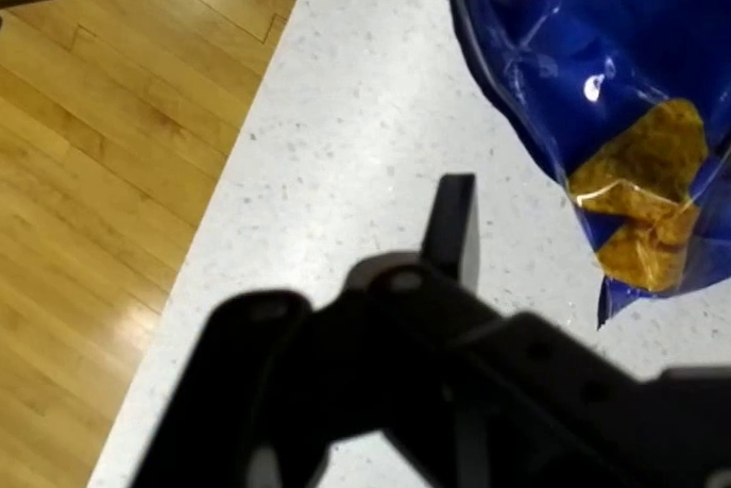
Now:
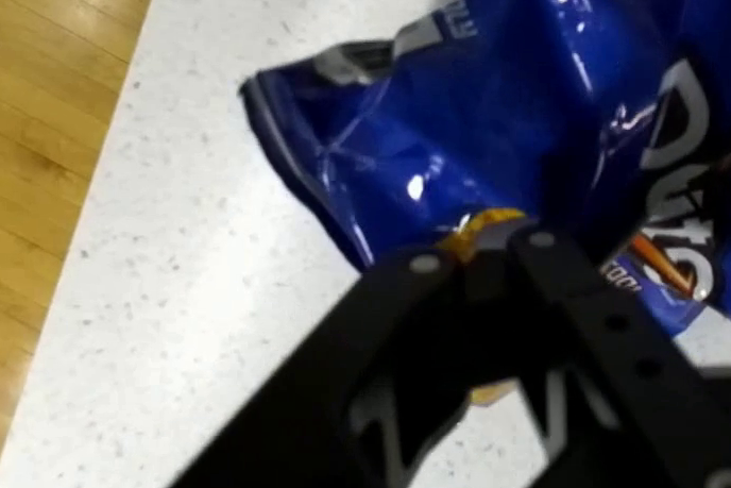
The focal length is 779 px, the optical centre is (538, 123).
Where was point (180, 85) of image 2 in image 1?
out of view
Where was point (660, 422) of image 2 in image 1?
on the gripper
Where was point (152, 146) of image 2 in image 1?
[322, 41]
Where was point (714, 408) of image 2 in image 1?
on the gripper
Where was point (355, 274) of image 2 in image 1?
[488, 171]
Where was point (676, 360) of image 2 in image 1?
on the gripper
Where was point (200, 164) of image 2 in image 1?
[362, 59]
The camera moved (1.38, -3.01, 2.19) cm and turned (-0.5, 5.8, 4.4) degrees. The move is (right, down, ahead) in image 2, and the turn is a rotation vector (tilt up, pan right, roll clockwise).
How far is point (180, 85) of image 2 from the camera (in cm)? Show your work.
Same point in image 1: out of view, so can't triangulate
Depth by eye ≈ 22.1 cm
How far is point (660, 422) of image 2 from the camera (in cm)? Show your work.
Same point in image 1: it moves with the camera, so can't triangulate
Depth by eye ≈ 7.9 cm
